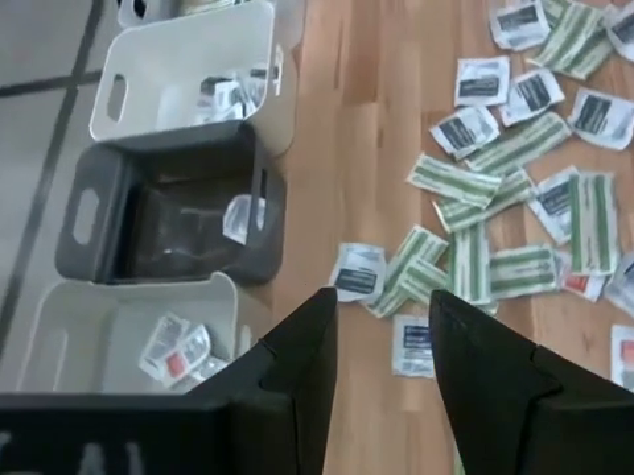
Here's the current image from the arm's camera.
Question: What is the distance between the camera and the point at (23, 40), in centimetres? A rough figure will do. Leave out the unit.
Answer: 226

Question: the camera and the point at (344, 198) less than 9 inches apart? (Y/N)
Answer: N.

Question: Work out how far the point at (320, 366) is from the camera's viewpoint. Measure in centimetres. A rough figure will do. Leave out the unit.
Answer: 7

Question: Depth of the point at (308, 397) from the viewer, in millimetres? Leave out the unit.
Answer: 66

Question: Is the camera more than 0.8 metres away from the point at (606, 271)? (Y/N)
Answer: N.

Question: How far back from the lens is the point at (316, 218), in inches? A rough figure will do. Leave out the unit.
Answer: 16

